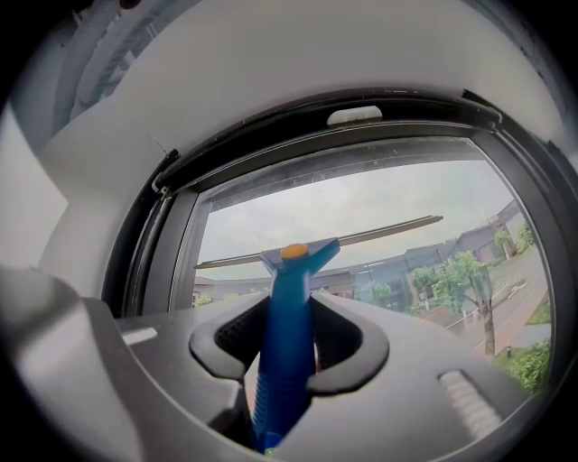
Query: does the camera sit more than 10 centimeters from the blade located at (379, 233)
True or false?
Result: true
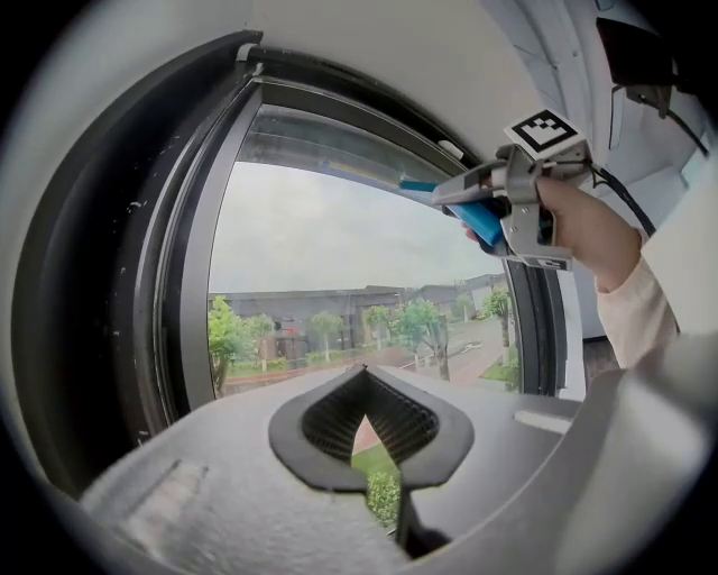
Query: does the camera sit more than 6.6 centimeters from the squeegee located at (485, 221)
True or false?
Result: true
